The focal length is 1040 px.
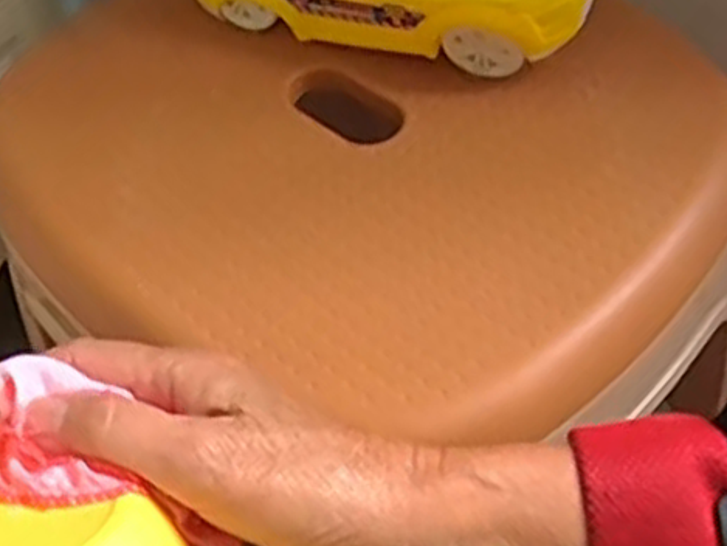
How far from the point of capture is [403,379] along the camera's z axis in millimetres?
371

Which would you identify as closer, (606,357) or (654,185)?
(606,357)

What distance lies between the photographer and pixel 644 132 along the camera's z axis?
0.433 meters

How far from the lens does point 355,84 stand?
47.4 centimetres

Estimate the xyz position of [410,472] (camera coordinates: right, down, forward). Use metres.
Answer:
(0.013, 0.054, 0.290)

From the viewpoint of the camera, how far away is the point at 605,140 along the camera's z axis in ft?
1.436

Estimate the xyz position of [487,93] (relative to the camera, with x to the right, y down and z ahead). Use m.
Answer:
(0.055, -0.080, 0.462)

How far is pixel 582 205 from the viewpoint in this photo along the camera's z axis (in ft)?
1.368

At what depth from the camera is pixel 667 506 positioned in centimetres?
28.8

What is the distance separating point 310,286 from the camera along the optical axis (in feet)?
1.319

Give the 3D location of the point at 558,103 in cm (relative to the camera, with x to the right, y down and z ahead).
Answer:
(8.5, -7.4, 45.4)

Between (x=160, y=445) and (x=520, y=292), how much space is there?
0.164m

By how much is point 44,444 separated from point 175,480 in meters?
0.039

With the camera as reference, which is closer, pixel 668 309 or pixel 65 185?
pixel 668 309

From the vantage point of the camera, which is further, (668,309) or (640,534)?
(668,309)

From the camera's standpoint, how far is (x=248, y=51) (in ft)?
1.594

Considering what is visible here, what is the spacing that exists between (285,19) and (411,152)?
9.4cm

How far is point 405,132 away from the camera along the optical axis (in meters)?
0.452

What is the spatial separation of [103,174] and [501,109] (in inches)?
6.92

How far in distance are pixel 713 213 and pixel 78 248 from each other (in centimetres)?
25.0

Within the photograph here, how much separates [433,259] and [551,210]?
0.053 m

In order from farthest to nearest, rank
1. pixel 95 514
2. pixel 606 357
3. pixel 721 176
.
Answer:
pixel 721 176, pixel 606 357, pixel 95 514

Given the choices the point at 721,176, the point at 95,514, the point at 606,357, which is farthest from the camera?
the point at 721,176
